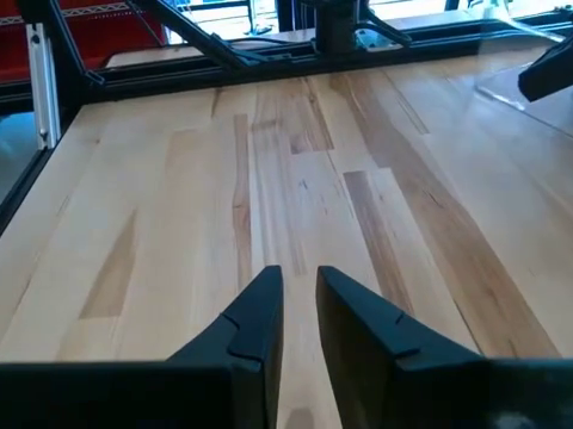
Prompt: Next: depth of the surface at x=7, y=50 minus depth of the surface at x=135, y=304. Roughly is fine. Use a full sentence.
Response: Relative to the surface at x=135, y=304, the surface at x=7, y=50 is further back by 194 centimetres.

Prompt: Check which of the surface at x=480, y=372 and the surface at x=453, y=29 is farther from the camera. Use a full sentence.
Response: Between the surface at x=480, y=372 and the surface at x=453, y=29, the greater distance from the camera belongs to the surface at x=453, y=29.

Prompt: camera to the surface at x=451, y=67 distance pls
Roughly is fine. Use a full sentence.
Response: Relative to the camera, the surface at x=451, y=67 sits at a depth of 51 centimetres.

